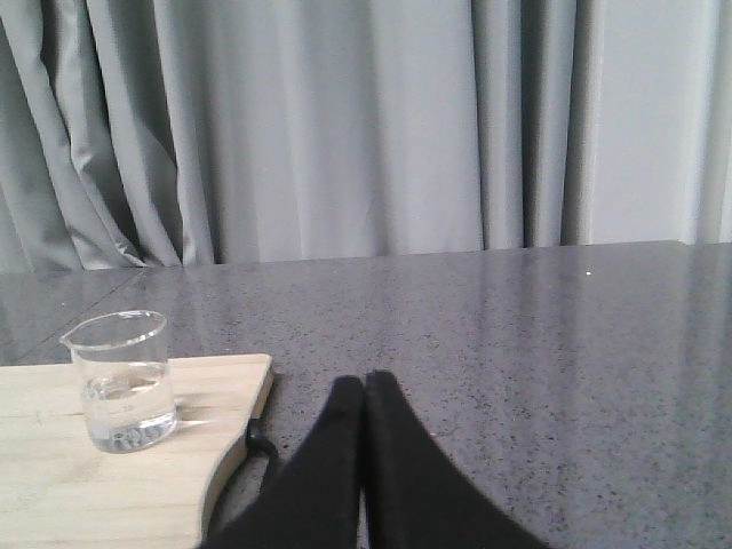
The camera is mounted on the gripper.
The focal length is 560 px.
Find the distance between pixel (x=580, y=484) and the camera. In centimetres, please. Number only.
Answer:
27.3
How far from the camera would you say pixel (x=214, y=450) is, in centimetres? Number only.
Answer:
28.7
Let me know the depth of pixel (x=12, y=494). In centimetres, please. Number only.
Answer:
26.1
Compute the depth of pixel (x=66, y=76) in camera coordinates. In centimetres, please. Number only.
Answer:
63.4
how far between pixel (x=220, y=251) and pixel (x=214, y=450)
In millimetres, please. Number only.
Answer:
473
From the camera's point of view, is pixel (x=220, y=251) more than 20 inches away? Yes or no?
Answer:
Yes.
